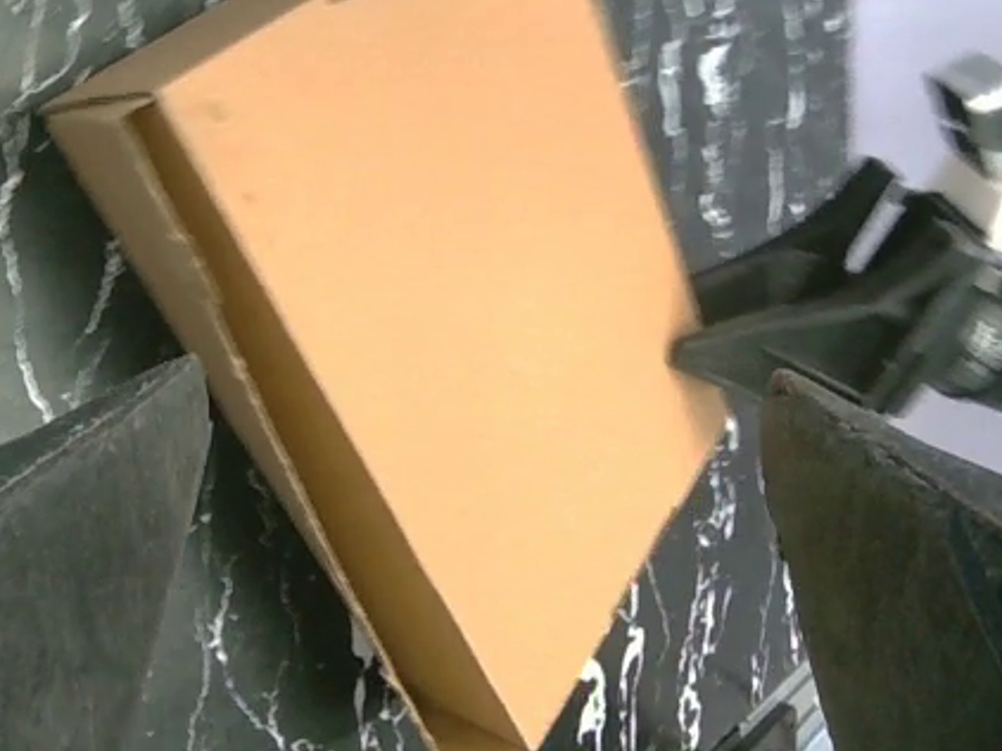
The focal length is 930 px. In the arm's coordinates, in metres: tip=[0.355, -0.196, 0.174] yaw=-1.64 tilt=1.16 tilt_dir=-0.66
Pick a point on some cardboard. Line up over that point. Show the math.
Cardboard: pixel (371, 181)
Where the gripper would land: (17, 338)
Offset right in the picture ≈ 0.069 m
Offset up in the picture ≈ 0.043 m
Picture right, in the arm's axes = (cos(yaw), sin(yaw)) = (cos(-1.64), sin(-1.64)) = (-0.069, -0.998)
Picture up, in the arm's axes = (-sin(yaw), cos(yaw)) = (0.998, -0.069)
Move = offset right × picture right + offset up × picture up = 0.069 × (-0.069, -0.998) + 0.043 × (0.998, -0.069) = (0.038, -0.072) m
New position = tip + move = (0.355, -0.196) + (0.038, -0.072) = (0.393, -0.268) m
Distance to move = √(0.038² + (-0.072)²) = 0.081 m
Lined up already (within 0.02 m)? 0.081 ≥ 0.02, so no
